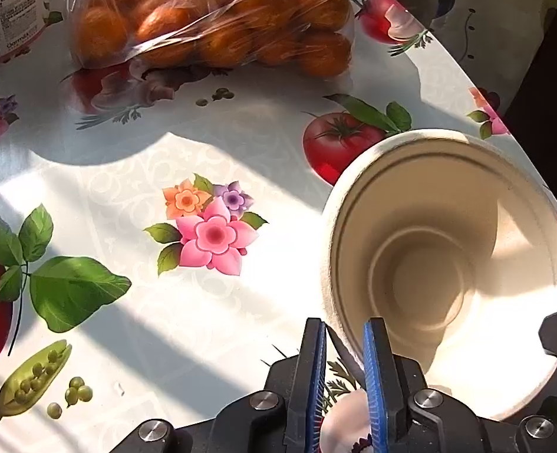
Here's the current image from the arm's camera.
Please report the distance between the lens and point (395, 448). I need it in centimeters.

6.3 cm, roughly.

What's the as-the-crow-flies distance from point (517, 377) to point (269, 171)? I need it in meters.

Close to 0.165 m.

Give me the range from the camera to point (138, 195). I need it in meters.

Somewhere near 0.177 m.

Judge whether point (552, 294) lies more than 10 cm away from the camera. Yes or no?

Yes.

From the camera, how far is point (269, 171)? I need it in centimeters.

Roughly 20.1 cm from the viewpoint.

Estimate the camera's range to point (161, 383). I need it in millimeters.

I'd say 139 mm.

